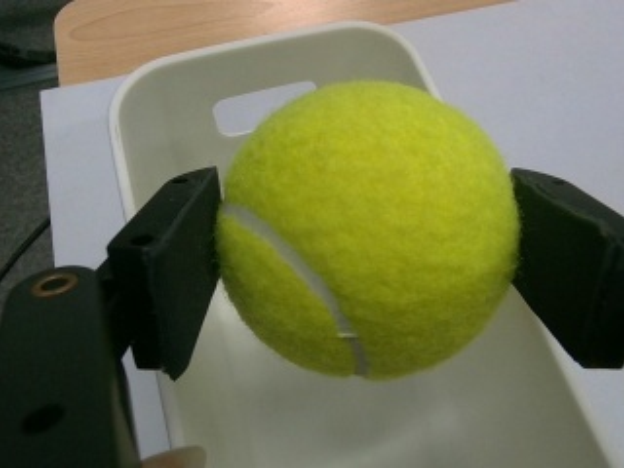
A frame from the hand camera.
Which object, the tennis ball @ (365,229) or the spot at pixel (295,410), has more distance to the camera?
spot at pixel (295,410)

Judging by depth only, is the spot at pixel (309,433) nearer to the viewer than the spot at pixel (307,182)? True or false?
false

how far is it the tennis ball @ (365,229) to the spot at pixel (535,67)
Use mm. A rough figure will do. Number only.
259

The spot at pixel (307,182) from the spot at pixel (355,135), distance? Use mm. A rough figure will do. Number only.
10

